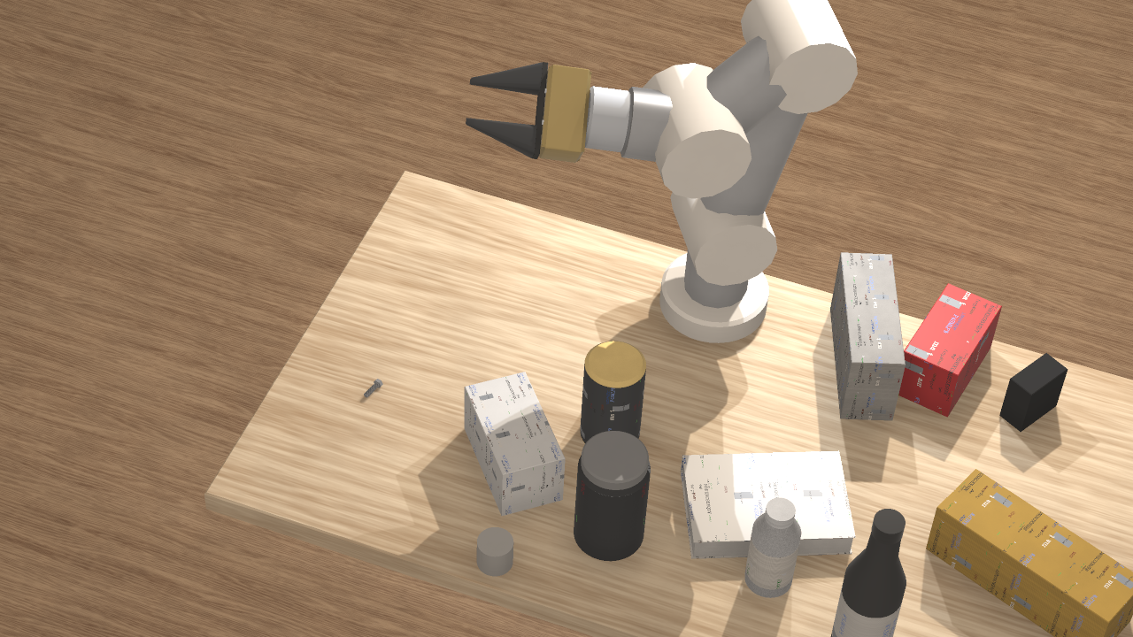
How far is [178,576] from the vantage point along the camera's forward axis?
10.023ft

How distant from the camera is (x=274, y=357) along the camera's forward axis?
131.37 inches

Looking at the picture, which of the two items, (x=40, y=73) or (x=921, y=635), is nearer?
(x=921, y=635)

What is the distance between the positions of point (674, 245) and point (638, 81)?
402 millimetres

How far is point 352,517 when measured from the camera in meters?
2.314

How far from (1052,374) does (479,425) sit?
63.7 cm

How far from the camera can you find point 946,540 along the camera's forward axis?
227.8cm

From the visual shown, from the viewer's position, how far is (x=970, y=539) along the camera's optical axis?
7.378 ft

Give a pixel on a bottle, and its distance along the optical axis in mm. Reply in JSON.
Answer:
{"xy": [874, 582], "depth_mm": 2083}

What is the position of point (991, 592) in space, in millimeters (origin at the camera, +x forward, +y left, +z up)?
(2274, -445, -287)

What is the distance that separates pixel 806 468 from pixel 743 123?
0.388 metres

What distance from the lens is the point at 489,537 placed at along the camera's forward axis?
2259mm

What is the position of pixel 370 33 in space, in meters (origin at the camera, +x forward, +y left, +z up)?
(3.862, 0.349, 0.508)

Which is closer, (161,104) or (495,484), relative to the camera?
(495,484)

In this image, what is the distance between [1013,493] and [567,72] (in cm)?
63.9

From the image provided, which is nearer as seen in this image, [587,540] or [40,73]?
[587,540]

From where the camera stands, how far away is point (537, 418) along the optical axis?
232.1 cm

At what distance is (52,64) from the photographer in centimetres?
377.5
